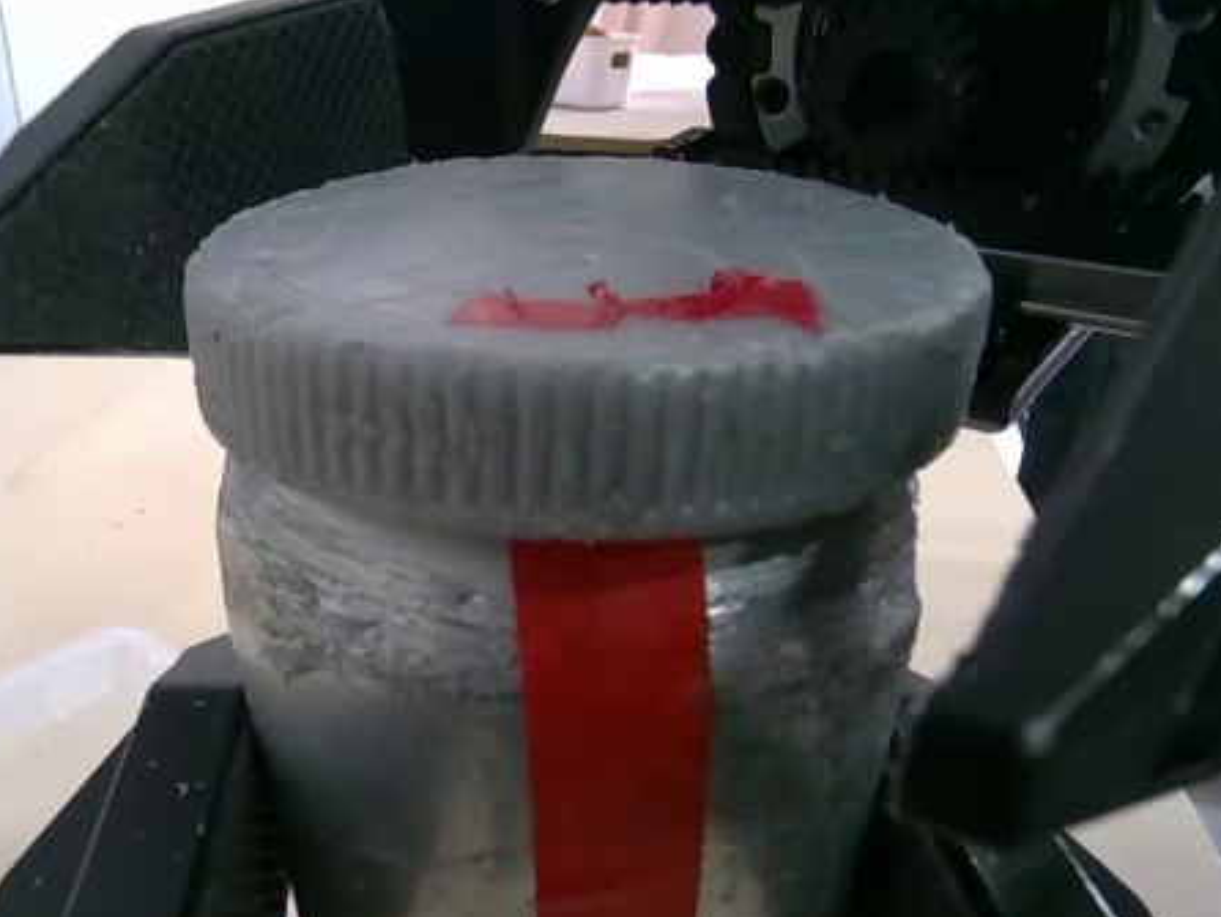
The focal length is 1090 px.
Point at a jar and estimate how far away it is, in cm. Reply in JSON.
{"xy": [576, 858], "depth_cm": 6.2}
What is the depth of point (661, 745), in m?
0.059
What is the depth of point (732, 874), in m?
0.063
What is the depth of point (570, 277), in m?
0.061
